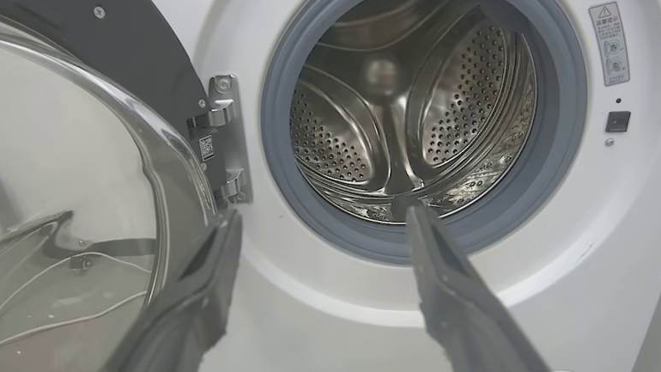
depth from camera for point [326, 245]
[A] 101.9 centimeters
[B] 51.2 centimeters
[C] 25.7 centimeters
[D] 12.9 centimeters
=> B
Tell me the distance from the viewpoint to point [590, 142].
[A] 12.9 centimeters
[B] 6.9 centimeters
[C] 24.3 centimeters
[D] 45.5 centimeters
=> D
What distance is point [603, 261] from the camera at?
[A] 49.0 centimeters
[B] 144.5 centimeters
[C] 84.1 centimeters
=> A
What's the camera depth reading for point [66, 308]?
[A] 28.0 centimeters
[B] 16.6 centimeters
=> A
